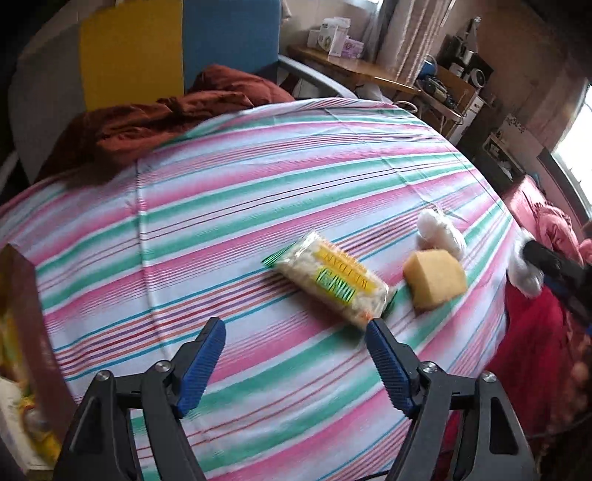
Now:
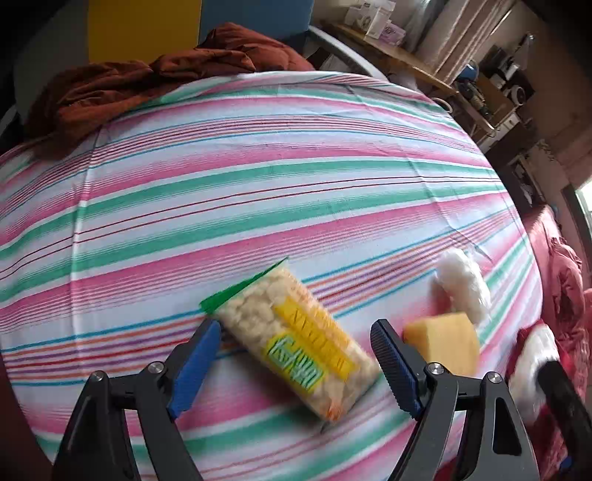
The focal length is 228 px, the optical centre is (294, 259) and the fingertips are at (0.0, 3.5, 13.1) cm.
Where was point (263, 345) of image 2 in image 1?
[312, 277]
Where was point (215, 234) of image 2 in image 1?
[259, 222]
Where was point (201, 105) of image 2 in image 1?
[220, 138]
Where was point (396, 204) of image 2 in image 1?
[378, 190]
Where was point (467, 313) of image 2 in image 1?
[448, 250]
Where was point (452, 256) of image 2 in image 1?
[426, 214]
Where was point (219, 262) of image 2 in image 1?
[266, 238]
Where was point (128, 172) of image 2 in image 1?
[178, 188]
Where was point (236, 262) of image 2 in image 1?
[278, 237]
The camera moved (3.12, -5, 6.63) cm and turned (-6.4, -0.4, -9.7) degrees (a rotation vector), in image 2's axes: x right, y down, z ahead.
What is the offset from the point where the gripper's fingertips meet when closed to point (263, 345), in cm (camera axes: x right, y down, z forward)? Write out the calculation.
Match in image 1: (312, 277)
Lens distortion: small
Corrected for the turn = (312, 277) rotated by (6.4, 0.4, 9.7) degrees = (312, 255)
Shift in y = 255 - 345 = -90 px
Pixels from centre = 255 - 259 = -4 px
Depth = (focal length × move down - pixels from centre × move ahead) / shift = (228 × (-5) - (-4) × 6.63) / (-90) = (-1140 - (-26.52)) / (-90) = -1113.48 / (-90) = 12.4 cm
Right of the camera ≈ -1.8 cm
Down from the camera ≈ 4.9 cm
From the fingertips = (right, down, depth) - fingertips = (-1.8, 4.9, 12.4) - (0.0, 3.5, 13.1) = (-1.8, 1.4, -0.7) cm
Would the fingertips close on that exact spot? maybe
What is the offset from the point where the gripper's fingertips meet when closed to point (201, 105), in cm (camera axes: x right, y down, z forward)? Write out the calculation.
Match in image 1: (220, 138)
Lens distortion: too large to triangulate
Depth ≈ 19.5 cm
Right of the camera ≈ -10.4 cm
Down from the camera ≈ -17.1 cm
From the fingertips = (right, down, depth) - fingertips = (-10.4, -17.1, 19.5) - (0.0, 3.5, 13.1) = (-10.4, -20.6, 6.4) cm
Would the fingertips close on that exact spot? no
